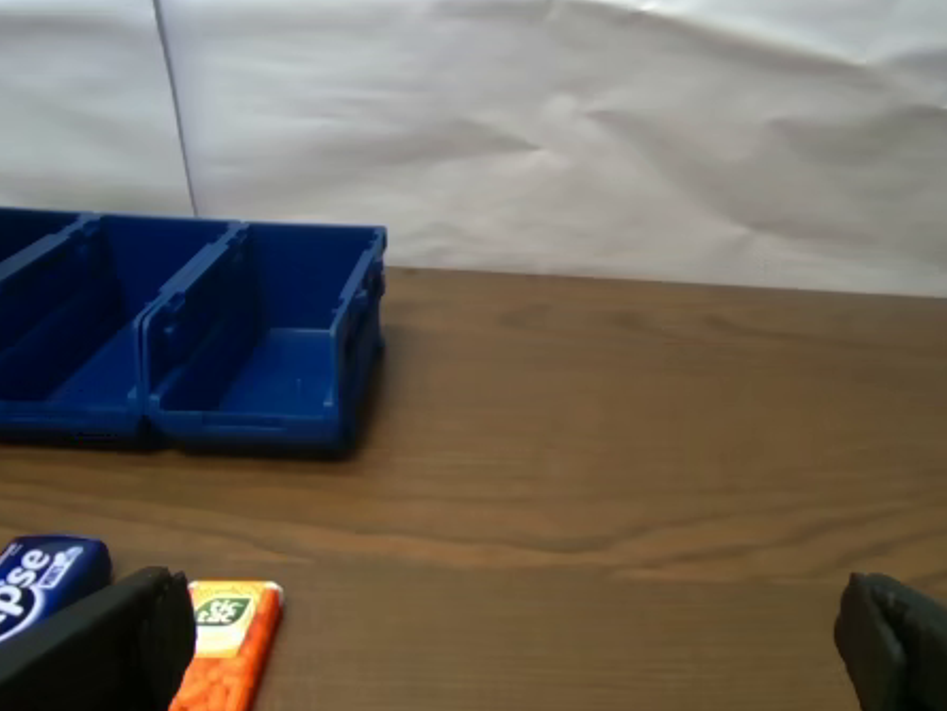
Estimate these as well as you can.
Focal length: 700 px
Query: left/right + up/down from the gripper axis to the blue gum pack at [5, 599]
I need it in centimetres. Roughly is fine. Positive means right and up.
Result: -20, -13
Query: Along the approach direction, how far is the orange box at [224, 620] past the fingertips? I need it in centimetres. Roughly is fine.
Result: 11
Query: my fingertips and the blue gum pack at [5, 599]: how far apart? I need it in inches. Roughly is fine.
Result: 10
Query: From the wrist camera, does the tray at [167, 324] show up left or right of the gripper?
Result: left
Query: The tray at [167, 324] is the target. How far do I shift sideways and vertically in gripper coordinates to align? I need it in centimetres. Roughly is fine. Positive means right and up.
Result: -19, -8
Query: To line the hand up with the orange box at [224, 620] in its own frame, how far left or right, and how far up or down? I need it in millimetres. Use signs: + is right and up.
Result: -117, -140
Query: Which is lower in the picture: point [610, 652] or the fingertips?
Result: point [610, 652]
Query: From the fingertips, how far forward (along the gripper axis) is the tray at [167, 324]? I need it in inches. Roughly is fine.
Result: 10
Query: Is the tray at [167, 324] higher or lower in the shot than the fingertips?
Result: higher
